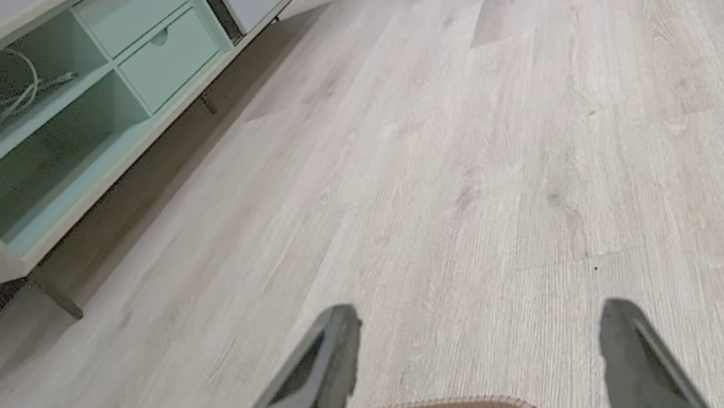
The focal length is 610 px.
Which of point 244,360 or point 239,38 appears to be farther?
point 239,38

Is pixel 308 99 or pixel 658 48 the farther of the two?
pixel 308 99

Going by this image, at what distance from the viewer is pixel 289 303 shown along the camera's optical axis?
42.27 inches

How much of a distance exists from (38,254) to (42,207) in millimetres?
205

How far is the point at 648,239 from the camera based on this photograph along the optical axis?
0.779 meters

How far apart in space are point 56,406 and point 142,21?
1.005 m

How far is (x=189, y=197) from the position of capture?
1708 millimetres

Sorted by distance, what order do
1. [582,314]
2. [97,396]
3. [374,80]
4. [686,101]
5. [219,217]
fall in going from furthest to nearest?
1. [374,80]
2. [219,217]
3. [97,396]
4. [686,101]
5. [582,314]

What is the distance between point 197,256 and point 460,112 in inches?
25.52

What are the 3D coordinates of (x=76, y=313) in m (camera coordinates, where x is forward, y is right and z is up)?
(1.401, -0.589, -0.232)

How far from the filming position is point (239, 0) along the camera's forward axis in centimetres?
211.8

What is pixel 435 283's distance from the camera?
926 mm

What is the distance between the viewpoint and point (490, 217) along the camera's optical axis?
0.993m

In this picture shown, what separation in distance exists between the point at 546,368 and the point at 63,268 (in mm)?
1390

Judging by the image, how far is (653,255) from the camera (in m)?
0.750

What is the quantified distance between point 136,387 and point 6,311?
2.439ft

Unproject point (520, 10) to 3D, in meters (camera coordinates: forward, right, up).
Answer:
(1.753, 0.460, 0.563)

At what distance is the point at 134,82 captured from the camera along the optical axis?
1666 mm

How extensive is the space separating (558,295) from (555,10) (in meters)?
1.102

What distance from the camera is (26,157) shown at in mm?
1802

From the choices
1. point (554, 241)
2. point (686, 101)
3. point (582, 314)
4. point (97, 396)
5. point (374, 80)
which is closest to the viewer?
point (582, 314)

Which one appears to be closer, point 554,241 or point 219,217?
point 554,241

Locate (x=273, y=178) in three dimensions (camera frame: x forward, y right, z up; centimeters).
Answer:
(154.7, -20.5, 5.9)
